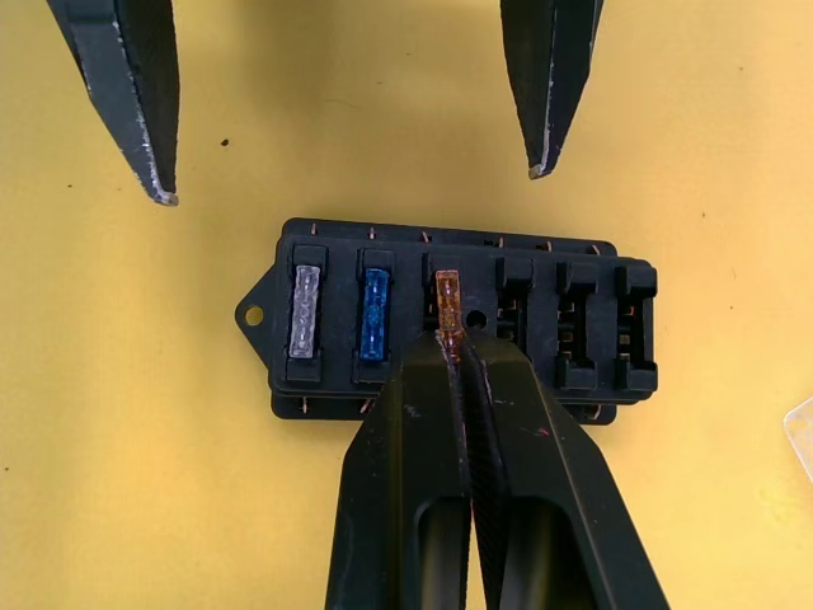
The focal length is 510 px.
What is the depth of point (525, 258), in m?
0.12
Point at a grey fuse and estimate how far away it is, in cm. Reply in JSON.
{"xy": [305, 310], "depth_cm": 10.8}
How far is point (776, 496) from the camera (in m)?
0.15
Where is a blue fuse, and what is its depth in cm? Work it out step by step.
Position in the image: (376, 313)
Endpoints: (372, 361), (378, 269)
Span in the image = √((378 - 372)² + (361 - 269)²) = 92 px
Actual span ≈ 2.0 cm
Distance from the camera = focal length × actual span / span in the image = 510 × 2.0 / 92 = 11.1 cm
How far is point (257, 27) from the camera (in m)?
0.14
